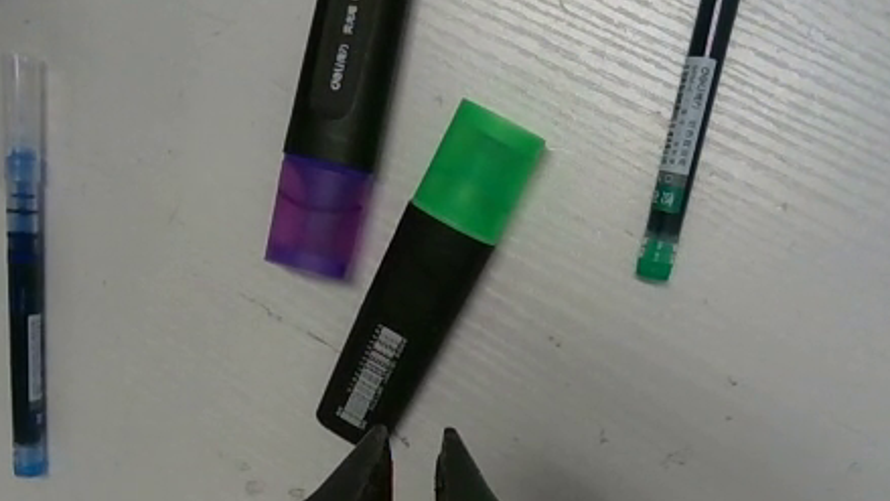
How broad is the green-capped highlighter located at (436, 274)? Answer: 2.7 cm
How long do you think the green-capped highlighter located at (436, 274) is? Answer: 10.3 cm
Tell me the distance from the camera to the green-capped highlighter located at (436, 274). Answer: 22.4 cm
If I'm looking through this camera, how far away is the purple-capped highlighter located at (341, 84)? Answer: 22.0 cm
